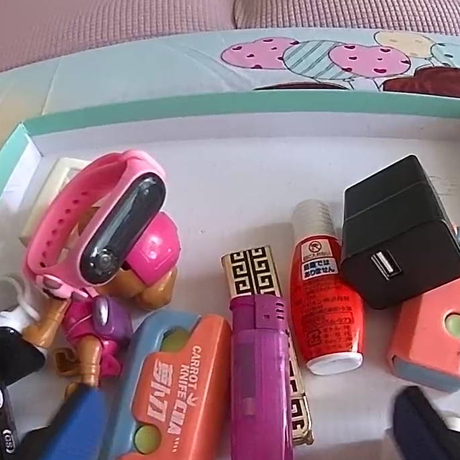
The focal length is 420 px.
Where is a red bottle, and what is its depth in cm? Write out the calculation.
Location: (323, 307)
Opposite edges: (289, 288), (348, 286)
Size in the image = √((348 - 289)² + (288 - 286)²) = 59 px
Actual size ≈ 2.3 cm
Distance = focal length × actual size / size in the image = 420 × 2.3 / 59 = 16.4 cm
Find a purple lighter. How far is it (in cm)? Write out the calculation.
Location: (260, 418)
Opposite edges: (231, 409), (291, 408)
Size in the image = √((291 - 231)² + (409 - 408)²) = 60 px
Actual size ≈ 1.9 cm
Distance = focal length × actual size / size in the image = 420 × 1.9 / 60 = 13.3 cm
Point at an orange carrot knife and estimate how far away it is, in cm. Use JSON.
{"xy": [168, 398], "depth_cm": 13.6}
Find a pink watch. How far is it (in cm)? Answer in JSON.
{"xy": [101, 223], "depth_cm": 13.3}
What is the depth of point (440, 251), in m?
0.13
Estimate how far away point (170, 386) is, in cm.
13.8
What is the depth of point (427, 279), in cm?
14.3
